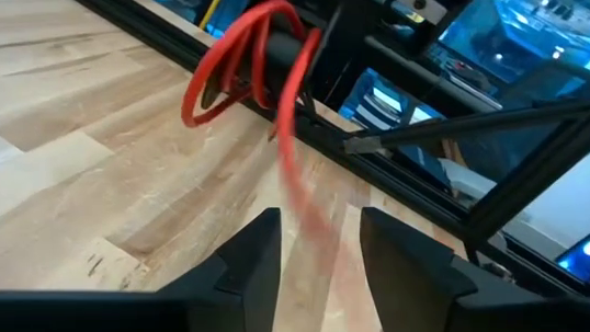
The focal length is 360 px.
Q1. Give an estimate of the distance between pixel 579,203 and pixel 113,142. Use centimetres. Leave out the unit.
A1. 345.4

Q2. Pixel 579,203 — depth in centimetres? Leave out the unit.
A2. 281.6

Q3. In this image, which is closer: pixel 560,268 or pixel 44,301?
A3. pixel 44,301

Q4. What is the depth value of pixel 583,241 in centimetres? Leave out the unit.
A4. 244.1

